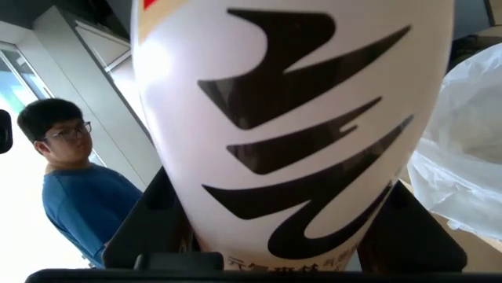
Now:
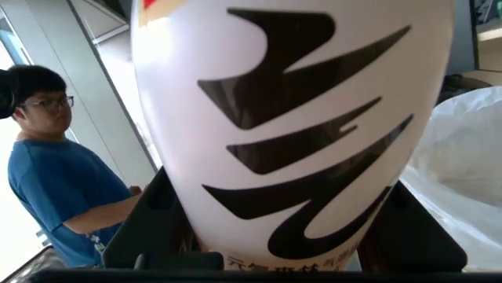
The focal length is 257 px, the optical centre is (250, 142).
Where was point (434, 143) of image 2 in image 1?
[453, 111]
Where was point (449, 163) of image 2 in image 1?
[473, 130]
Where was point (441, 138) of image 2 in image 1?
[460, 105]
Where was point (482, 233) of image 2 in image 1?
out of view
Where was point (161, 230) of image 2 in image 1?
on the gripper
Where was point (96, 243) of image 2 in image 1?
hidden
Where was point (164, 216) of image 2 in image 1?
on the gripper
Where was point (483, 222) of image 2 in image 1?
out of view
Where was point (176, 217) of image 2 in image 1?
on the gripper
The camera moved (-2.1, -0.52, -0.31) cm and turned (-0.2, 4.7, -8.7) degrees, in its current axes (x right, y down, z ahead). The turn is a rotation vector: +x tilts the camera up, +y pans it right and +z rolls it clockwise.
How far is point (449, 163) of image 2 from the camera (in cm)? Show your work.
In image 1: (473, 130)
Lens distortion: small
Corrected for the turn = (473, 130) rotated by (0.2, -4.7, 8.7) degrees = (438, 160)
Disparity in x = 438 − 449 = -11 px
Pixels from centre = 438 − 250 = 188 px
Depth = (focal length × move right − pixels from centre × move ahead) / disparity = (257 × (-2.1) − 188 × (-0.31)) / (-11) = (-539.7 − (-58.28)) / (-11) = -481.42 / (-11) = 43.8 cm
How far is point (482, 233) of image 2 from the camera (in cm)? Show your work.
In image 1: out of view, so can't triangulate
Depth by eye ≈ 28.5 cm
